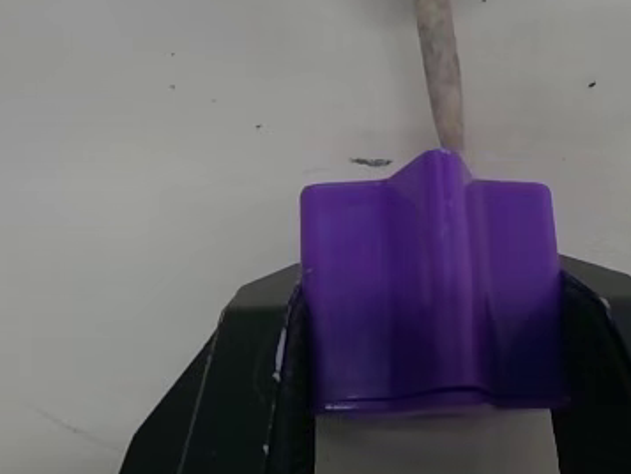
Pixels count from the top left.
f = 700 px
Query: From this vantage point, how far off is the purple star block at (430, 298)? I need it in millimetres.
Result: About 77 mm.
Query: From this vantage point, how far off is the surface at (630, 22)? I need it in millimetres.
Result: About 114 mm.
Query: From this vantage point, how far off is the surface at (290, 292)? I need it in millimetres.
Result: About 83 mm.
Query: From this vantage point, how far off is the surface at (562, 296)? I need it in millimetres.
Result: About 81 mm.
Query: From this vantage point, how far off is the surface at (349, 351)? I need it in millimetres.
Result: About 80 mm.
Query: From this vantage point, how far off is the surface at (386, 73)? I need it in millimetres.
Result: About 112 mm.
